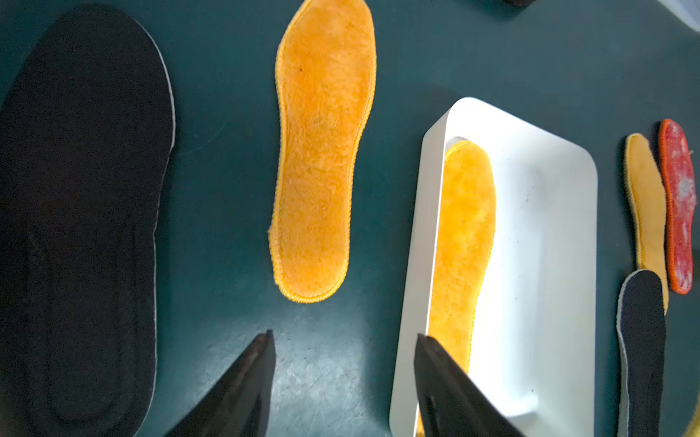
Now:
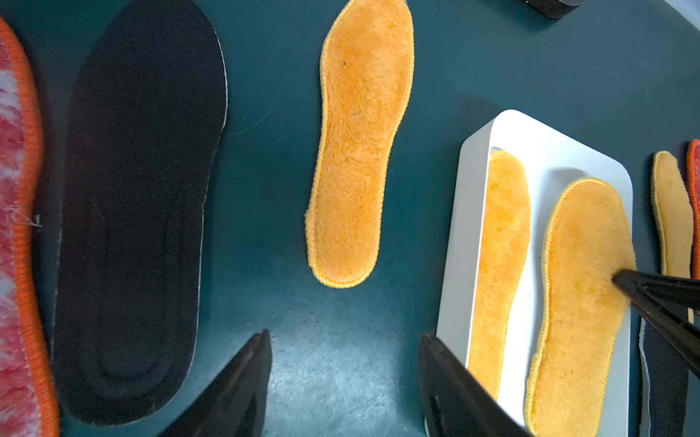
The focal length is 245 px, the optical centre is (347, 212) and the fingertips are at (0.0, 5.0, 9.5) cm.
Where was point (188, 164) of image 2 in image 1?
[136, 190]
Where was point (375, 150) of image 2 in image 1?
[339, 157]
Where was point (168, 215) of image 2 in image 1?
[116, 245]
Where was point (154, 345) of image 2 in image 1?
[110, 384]
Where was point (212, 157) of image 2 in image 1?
[161, 181]
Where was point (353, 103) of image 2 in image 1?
[313, 110]
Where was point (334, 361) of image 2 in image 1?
[308, 376]
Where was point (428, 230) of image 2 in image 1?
[399, 234]
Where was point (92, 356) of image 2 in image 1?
[42, 403]
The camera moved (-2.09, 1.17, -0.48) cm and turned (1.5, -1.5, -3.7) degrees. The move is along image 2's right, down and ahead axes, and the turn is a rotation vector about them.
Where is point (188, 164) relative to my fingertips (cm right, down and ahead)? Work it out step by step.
In image 1: (136, 190)
Lens distortion: small
Corrected for the turn = (136, 190) rotated by (-1.5, 1.5, 3.7) degrees = (149, 184)
Disparity in x = 149 - 188 = -39 px
Pixels from centre = 149 - 347 = -198 px
Depth = (focal length * move right - pixels from centre * move ahead) / disparity = (245 * (-2.09) - (-198) * (-0.48)) / (-39) = (-512.05 - 95.04) / (-39) = -607.09 / (-39) = 15.6 cm
Right of the camera: about -10.1 cm
Down from the camera: about -2.9 cm
From the fingertips = (right, down, depth) - fingertips = (-10.1, -2.9, 15.6) - (0.0, 5.0, 9.5) = (-10.1, -7.9, 6.1) cm
Would the fingertips close on that exact spot? no
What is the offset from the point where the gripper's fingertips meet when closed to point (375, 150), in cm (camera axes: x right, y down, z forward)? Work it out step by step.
In image 1: (339, 157)
Lens distortion: small
Corrected for the turn = (339, 157) rotated by (-1.5, 1.5, 3.7) degrees = (349, 164)
Disparity in x = 349 - 375 = -26 px
Pixels from centre = 349 - 347 = 2 px
Depth = (focal length * move right - pixels from centre * move ahead) / disparity = (245 * (-2.09) - 2 * (-0.48)) / (-26) = (-512.05 - (-0.96)) / (-26) = -511.09 / (-26) = 19.7 cm
Right of the camera: about 2.3 cm
Down from the camera: about -4.7 cm
From the fingertips = (right, down, depth) - fingertips = (2.3, -4.7, 19.7) - (0.0, 5.0, 9.5) = (2.3, -9.7, 10.2) cm
Would the fingertips close on that exact spot? no
